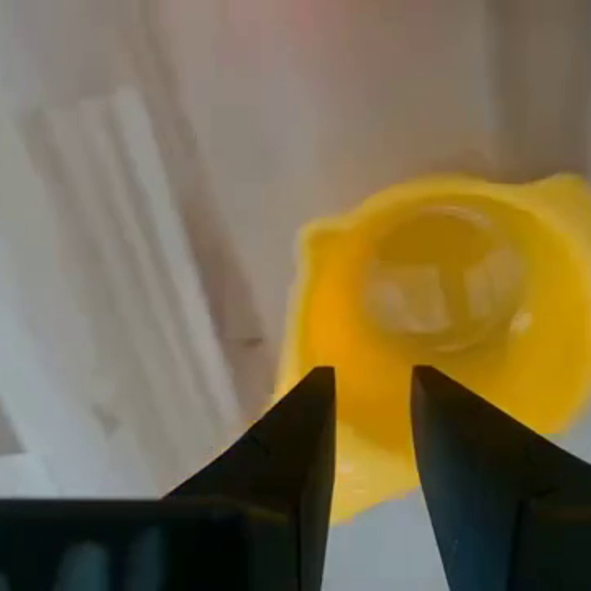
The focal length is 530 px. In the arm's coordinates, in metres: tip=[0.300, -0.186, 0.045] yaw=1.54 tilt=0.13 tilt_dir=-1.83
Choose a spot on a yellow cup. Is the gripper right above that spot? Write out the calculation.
Yellow cup: pixel (452, 279)
Spot straight below the gripper: (387, 309)
Error right in the picture ≈ 0.019 m
Error up in the picture ≈ 0.010 m
Picture right, in the arm's axes = (cos(yaw), sin(yaw)) = (cos(1.54), sin(1.54)) = (0.031, 1.000)
Picture up, in the arm's axes = (-sin(yaw), cos(yaw)) = (-1.000, 0.031)
Move = error right × picture right + error up × picture up = 0.019 × (0.031, 1.000) + 0.010 × (-1.000, 0.031) = (-0.009, 0.019) m
Target = tip + move = (0.300, -0.186) + (-0.009, 0.019) = (0.291, -0.167) m
Distance to move = √((-0.009)² + 0.019²) = 0.021 m
Lined up (within 0.02 m)? 0.021 ≥ 0.02, so no
